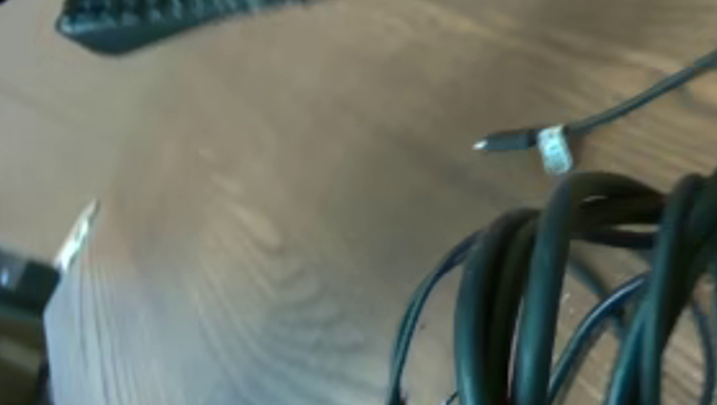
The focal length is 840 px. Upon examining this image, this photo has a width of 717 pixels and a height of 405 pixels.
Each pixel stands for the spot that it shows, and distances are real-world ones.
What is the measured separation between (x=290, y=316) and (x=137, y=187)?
0.415 meters

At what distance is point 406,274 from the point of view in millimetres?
385

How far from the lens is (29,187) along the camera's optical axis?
906mm

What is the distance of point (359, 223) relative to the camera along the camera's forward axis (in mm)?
443

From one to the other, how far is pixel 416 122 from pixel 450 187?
62 millimetres

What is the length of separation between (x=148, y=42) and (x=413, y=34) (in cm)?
26.8

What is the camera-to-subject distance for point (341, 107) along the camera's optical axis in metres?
0.519

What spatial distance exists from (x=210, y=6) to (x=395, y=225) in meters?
0.216

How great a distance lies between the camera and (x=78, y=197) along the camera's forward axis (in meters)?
0.926

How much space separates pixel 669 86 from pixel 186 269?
0.433 meters

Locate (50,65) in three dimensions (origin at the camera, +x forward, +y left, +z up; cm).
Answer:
(86.7, 28.6, 13.1)

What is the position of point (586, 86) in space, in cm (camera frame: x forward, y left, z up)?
(32.5, -9.2, 4.7)

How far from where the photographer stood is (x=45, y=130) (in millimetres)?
888

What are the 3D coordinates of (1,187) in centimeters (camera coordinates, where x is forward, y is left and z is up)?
(89.6, 34.0, 1.5)

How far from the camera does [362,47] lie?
1.732 feet

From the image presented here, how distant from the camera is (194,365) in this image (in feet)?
1.822

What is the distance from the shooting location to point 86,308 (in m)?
0.830
